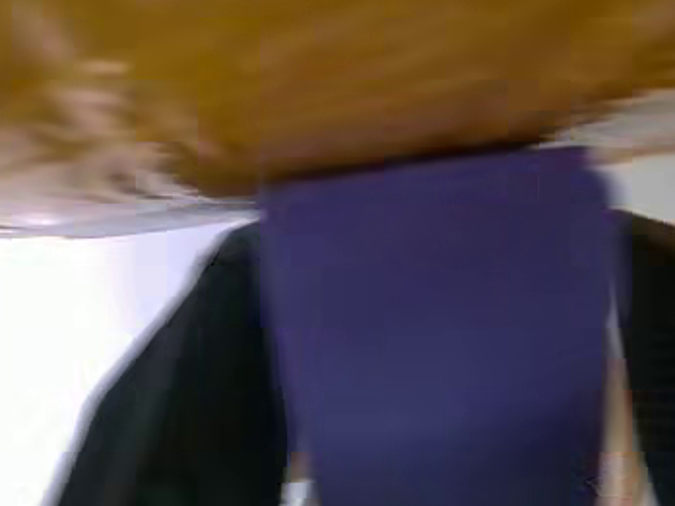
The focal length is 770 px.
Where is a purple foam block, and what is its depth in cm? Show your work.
Position in the image: (437, 289)
Endpoints: (291, 414), (604, 361)
Span in pixels = sqrt((604 - 291)**2 + (414 - 361)**2) = 317 px
Real span ~ 3.0 cm
Depth = focal length * real span / span in pixels = 770 * 3.0 / 317 = 7.3 cm
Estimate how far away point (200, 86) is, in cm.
6.1
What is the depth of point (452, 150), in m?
0.07
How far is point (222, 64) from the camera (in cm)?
5.8
